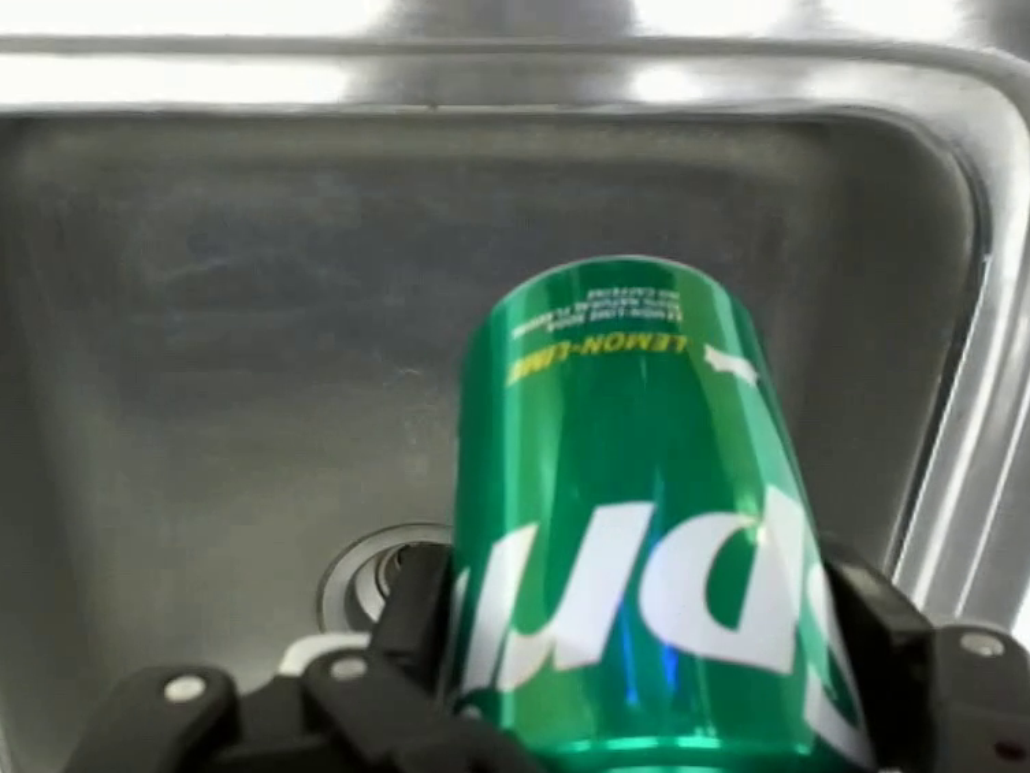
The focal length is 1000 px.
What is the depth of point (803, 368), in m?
0.436
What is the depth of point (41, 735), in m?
0.455
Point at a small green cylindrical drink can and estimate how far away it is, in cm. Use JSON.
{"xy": [649, 651], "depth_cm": 12.3}
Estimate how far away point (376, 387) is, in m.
0.474
